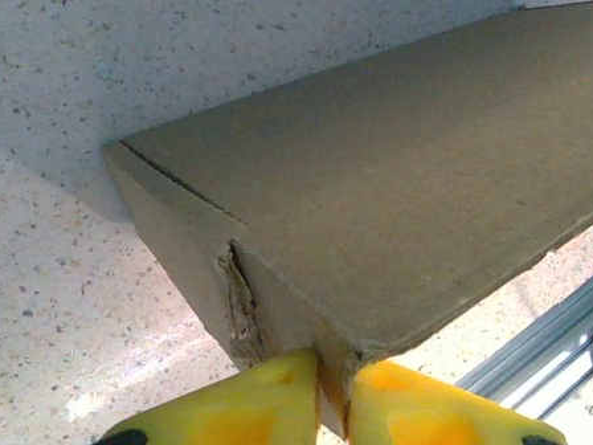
Q: How far is the cardboard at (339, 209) from the end effector fingertips?
A) 7.3 cm
B) 24.7 cm
C) 13.4 cm
D) 4.0 cm
A: D) 4.0 cm
